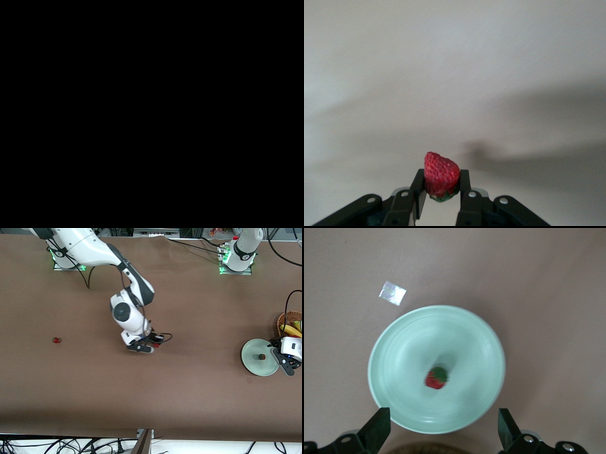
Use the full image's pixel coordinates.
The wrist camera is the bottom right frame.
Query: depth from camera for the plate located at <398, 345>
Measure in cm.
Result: It's about 26.6 centimeters away.
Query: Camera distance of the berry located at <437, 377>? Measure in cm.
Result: It's about 26.2 centimeters away.
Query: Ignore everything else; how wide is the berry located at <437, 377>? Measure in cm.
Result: That'd be about 2.9 centimeters.
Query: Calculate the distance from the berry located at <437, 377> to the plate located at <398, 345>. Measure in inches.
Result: Looks like 2.9 inches.
